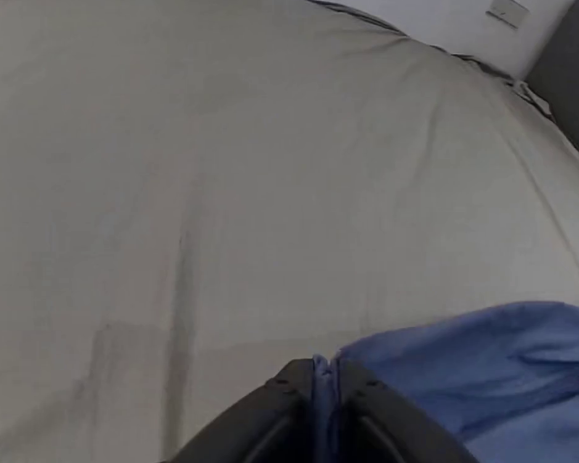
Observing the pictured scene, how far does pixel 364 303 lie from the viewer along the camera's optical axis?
0.310 m

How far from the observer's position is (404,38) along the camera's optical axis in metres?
0.993

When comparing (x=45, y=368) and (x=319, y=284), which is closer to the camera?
(x=45, y=368)

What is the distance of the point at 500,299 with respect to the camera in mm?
359

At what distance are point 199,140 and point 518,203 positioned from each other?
51.4 centimetres

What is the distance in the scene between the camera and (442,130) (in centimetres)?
59.2

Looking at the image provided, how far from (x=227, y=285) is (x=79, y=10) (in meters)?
0.666

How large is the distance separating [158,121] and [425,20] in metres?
1.072

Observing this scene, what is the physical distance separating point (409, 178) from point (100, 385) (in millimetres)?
427

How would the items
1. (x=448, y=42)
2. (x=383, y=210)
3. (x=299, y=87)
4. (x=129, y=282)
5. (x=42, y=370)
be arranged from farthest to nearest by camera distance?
(x=448, y=42), (x=299, y=87), (x=383, y=210), (x=129, y=282), (x=42, y=370)

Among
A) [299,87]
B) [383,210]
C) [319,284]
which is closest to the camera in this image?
[319,284]

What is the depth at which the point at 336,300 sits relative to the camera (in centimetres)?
30.4

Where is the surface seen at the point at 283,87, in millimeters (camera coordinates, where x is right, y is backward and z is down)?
(-13, -520, -225)

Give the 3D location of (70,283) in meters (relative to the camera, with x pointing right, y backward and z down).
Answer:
(-0.173, -0.243, 0.042)

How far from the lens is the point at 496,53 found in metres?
1.105

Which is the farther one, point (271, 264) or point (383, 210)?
point (383, 210)

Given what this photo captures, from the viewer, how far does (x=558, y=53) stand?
0.966 m

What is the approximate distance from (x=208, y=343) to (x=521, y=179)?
2.066 ft

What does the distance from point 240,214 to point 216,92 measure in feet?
0.736

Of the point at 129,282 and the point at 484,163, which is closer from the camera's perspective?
the point at 129,282

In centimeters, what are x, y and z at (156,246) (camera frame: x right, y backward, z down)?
(-11.3, -28.7, 1.4)

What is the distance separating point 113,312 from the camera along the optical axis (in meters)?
0.241

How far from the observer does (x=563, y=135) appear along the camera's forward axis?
926 mm
